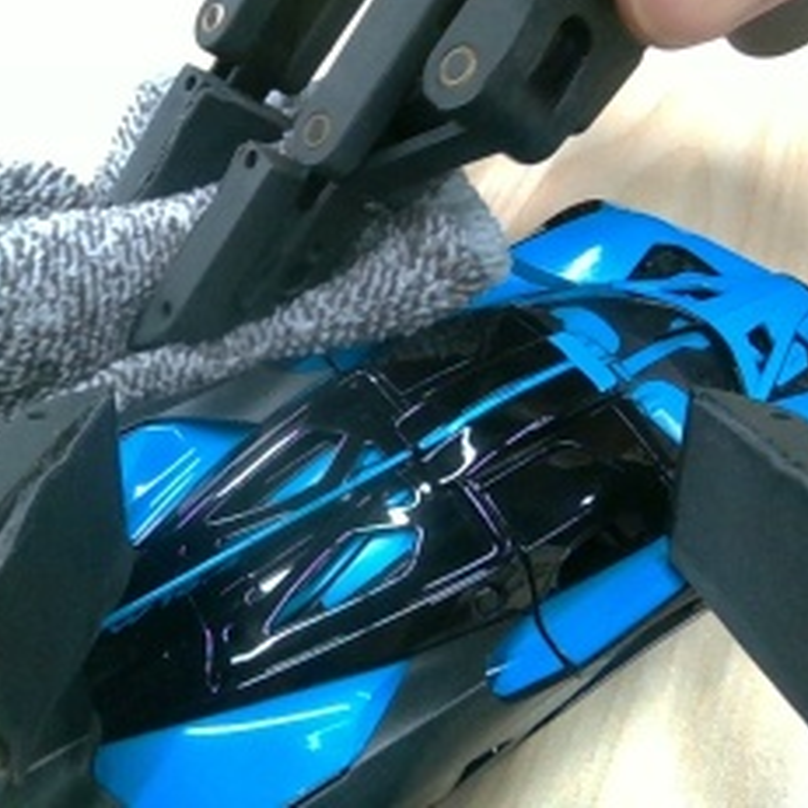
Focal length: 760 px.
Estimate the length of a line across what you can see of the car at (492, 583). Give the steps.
True size ≈ 5.4 cm
Opposite edges: (384, 345), (552, 714)
Size in pixels = √((552 − 384)² + (714 − 345)²) = 405 px
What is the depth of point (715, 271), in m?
0.135
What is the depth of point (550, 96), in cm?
9.1
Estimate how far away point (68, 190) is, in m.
0.134
